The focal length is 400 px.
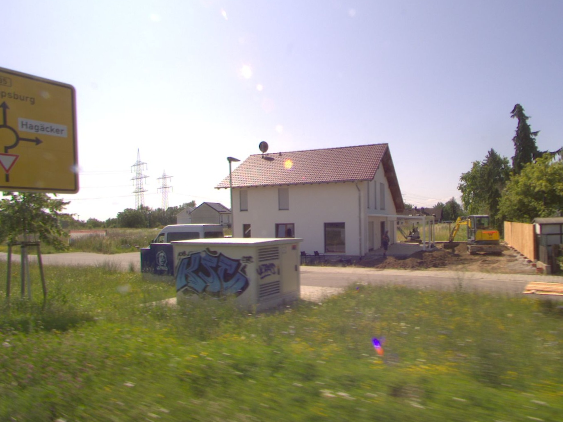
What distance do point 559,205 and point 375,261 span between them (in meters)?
15.0

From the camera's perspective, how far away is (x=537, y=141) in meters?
38.8

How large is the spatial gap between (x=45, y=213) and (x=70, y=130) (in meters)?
2.65

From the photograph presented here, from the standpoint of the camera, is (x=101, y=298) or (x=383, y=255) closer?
(x=101, y=298)

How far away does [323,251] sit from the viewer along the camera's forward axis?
93.0ft

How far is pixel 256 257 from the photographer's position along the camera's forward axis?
1093 centimetres

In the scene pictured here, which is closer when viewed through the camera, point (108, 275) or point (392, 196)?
point (108, 275)

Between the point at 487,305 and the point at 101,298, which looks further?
the point at 101,298

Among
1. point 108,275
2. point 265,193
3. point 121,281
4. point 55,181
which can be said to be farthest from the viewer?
point 265,193

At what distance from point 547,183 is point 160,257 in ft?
75.1

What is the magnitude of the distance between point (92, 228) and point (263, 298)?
137ft

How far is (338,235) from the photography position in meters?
34.2

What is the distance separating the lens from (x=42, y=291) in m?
12.5

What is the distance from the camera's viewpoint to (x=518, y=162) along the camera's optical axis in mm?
37702

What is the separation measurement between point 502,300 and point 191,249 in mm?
8572

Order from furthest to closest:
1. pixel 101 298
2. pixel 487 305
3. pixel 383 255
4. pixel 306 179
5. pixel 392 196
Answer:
pixel 392 196 > pixel 306 179 > pixel 383 255 > pixel 101 298 > pixel 487 305

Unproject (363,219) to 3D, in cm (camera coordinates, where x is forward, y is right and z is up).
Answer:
(2708, 560, -54)

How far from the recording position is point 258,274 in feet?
36.0

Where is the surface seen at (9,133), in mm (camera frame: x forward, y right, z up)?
(9085, -5564, 1524)

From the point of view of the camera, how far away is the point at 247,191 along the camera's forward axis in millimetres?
31243

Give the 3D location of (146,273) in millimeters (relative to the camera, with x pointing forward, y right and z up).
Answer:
(17572, -5614, -2531)

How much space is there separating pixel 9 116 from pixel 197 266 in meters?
5.56

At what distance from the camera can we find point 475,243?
991 inches
